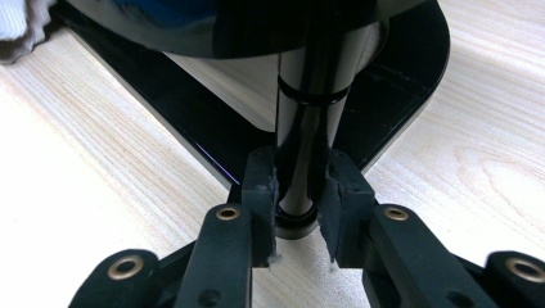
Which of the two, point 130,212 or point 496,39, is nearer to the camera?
point 130,212

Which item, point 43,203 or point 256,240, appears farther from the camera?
point 43,203

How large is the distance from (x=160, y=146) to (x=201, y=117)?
27 mm

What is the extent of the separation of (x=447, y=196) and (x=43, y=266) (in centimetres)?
17.5

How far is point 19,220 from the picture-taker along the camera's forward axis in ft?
0.398

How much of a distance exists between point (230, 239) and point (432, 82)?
139 mm

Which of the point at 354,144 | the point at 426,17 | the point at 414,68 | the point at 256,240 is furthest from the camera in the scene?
the point at 426,17

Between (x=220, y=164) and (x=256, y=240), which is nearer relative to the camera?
(x=256, y=240)

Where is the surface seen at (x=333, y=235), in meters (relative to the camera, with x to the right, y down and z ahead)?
(0.017, 0.023, 0.078)

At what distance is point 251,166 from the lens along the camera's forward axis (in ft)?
0.276

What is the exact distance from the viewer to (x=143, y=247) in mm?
115

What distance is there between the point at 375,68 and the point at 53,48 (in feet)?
0.689

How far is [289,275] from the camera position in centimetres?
11.0

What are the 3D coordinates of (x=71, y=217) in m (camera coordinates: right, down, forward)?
(-0.088, 0.028, 0.122)

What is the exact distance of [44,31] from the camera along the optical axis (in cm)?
19.9

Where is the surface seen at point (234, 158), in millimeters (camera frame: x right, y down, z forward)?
(-17, 2, 124)

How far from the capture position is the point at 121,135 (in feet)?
0.483

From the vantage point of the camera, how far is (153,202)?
126mm

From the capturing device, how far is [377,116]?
12.9cm

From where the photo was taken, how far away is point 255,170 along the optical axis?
0.082 m

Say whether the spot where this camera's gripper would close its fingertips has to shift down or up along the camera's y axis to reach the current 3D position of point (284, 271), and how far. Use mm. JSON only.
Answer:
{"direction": "down", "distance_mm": 40}

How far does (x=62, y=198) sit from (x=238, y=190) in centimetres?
9.5

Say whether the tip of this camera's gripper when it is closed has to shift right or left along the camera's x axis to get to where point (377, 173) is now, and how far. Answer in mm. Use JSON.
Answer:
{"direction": "right", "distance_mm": 41}

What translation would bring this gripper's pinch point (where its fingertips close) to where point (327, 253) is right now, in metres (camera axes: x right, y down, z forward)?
(0.014, 0.034, 0.002)

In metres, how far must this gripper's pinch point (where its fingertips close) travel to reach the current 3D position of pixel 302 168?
0.034

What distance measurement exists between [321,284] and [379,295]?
0.047 meters

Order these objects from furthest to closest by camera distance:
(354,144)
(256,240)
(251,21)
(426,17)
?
(426,17)
(354,144)
(256,240)
(251,21)
